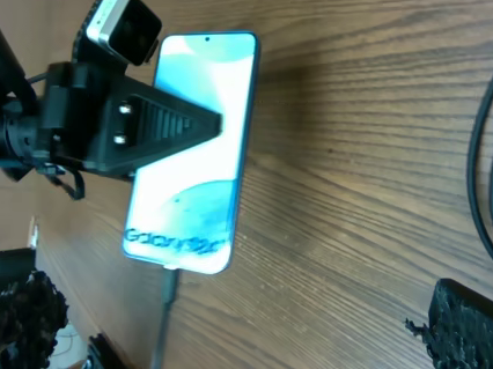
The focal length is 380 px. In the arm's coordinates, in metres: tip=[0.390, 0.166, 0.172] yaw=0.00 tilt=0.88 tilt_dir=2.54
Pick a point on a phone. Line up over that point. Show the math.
Phone: at (182, 212)
Where the gripper would land: (465, 223)
Offset right in the picture: about -0.131 m
Offset up in the picture: about 0.004 m
Picture right, in the arm's axes = (cos(yaw), sin(yaw)) = (cos(0.00), sin(0.00)) = (1.000, 0.000)
Picture up, in the arm's axes = (-sin(yaw), cos(yaw)) = (0.000, 1.000)
Move = offset right * picture right + offset up * picture up = -0.131 * (1.000, 0.000) + 0.004 * (0.000, 1.000) = (-0.131, 0.004) m
Goal = tip + move = (0.390, 0.166) + (-0.131, 0.004) = (0.259, 0.170) m
Length of the move = sqrt((-0.131)^2 + 0.004^2) = 0.131 m
Lined up before moving (within 0.02 m)? 0.131 >= 0.02, so no
